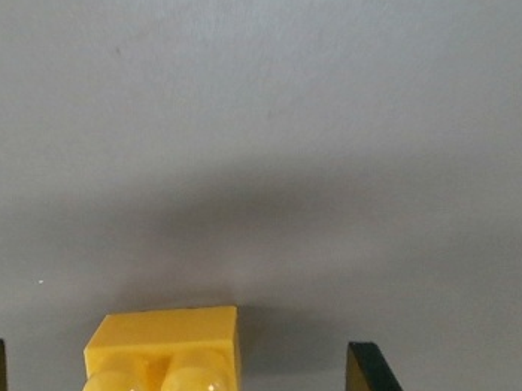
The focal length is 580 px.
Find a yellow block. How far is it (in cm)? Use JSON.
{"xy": [169, 361], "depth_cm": 23.7}
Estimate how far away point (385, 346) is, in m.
0.267
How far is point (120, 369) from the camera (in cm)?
22.9
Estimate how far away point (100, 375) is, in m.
0.226
